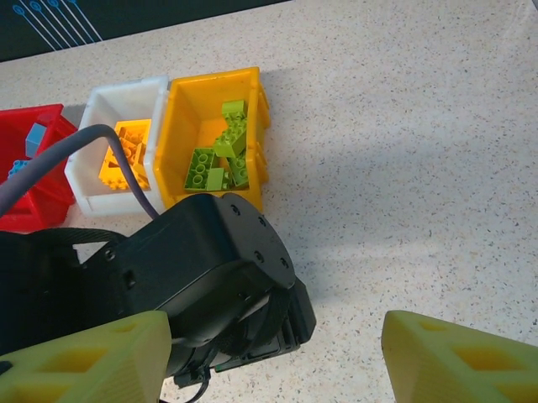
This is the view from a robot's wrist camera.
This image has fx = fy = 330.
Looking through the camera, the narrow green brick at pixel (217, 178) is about 0.407 m away.
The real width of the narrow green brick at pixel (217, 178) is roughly 0.027 m.
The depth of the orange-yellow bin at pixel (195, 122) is 0.473 m.
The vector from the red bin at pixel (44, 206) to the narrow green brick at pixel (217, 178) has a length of 0.240 m.
